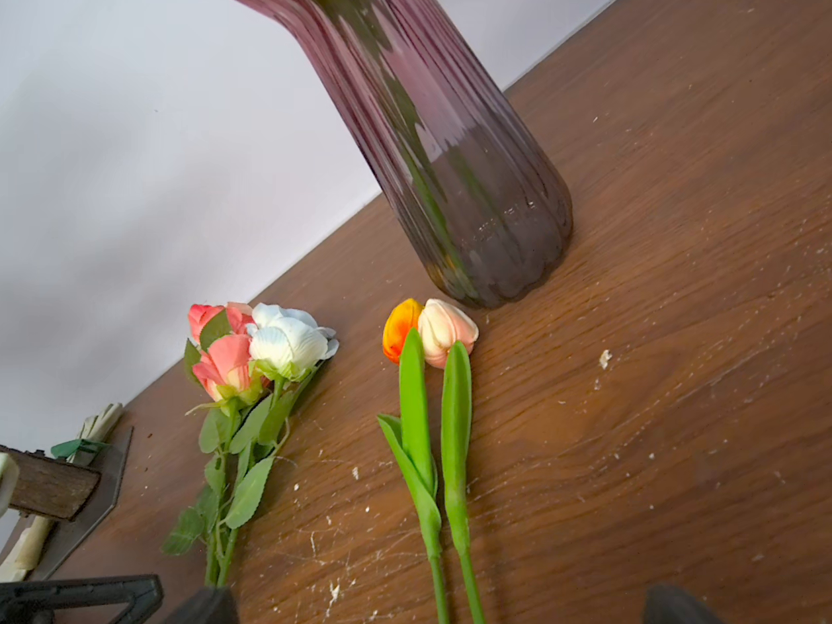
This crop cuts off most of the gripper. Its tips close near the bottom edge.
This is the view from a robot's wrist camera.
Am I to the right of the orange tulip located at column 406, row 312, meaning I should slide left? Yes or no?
Yes
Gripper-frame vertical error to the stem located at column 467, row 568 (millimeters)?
Down: 74 mm
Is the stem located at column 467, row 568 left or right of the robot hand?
Right
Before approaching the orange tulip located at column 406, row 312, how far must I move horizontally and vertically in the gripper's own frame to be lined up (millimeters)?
Left: 15 mm, down: 24 mm
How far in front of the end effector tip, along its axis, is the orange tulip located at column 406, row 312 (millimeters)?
Roughly 232 mm
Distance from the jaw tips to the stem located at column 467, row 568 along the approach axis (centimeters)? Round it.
Roughly 7 cm
